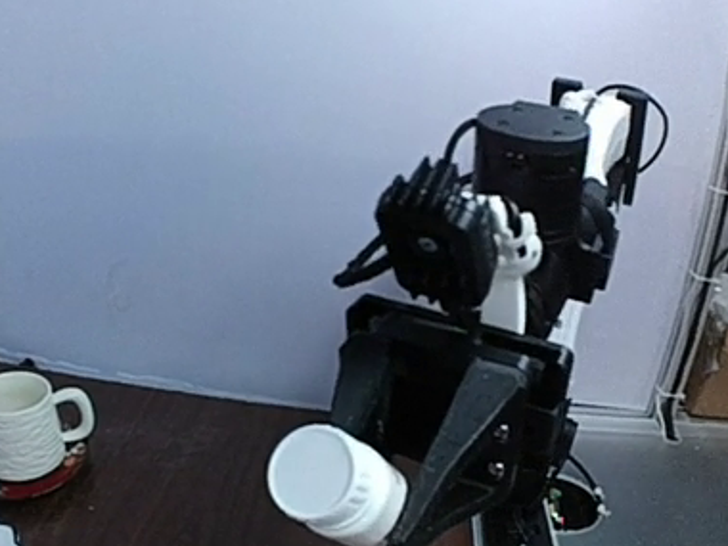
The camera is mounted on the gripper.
Along the viewing direction, how far away is the spot at pixel (338, 18)?

0.715 m

Determine the distance from the spot at pixel (33, 410) to the spot at pixel (292, 52).

0.495 m

The spot at pixel (33, 410) is it farther from camera than the spot at pixel (292, 52)? True or false?

False

how far away is the spot at pixel (370, 113) from the camera in this shot

0.751 m

